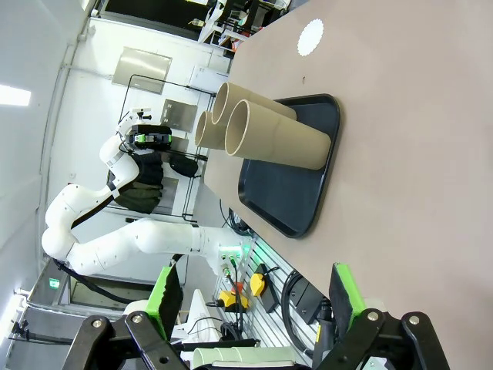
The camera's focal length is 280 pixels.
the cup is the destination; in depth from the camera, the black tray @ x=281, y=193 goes closer
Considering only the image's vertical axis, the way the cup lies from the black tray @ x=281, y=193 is up.
